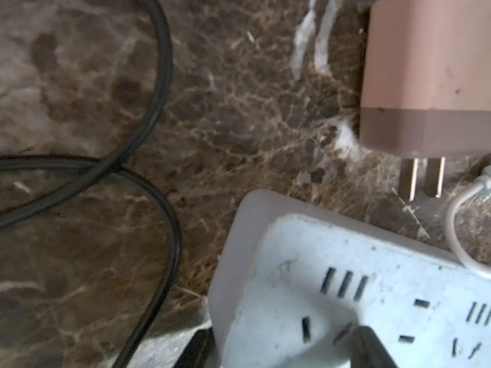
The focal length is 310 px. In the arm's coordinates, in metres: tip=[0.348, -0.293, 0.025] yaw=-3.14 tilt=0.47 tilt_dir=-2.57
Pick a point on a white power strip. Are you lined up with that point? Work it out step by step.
White power strip: at (315, 273)
Spot straight below the gripper: (281, 344)
Error right in the picture ≈ 0.006 m
Error up in the picture ≈ 0.026 m
Picture right, in the arm's axes = (cos(yaw), sin(yaw)) = (cos(-3.14), sin(-3.14)) = (-1.000, -0.002)
Picture up, in the arm's axes = (-sin(yaw), cos(yaw)) = (0.002, -1.000)
Move = error right × picture right + error up × picture up = 0.006 × (-1.000, -0.002) + 0.026 × (0.002, -1.000) = (-0.006, -0.026) m
Target = tip + move = (0.348, -0.293) + (-0.006, -0.026) = (0.342, -0.319) m
Length of the move = √((-0.006)² + (-0.026)²) = 0.027 m
Lined up (within 0.02 m)? 0.027 ≥ 0.02, so no
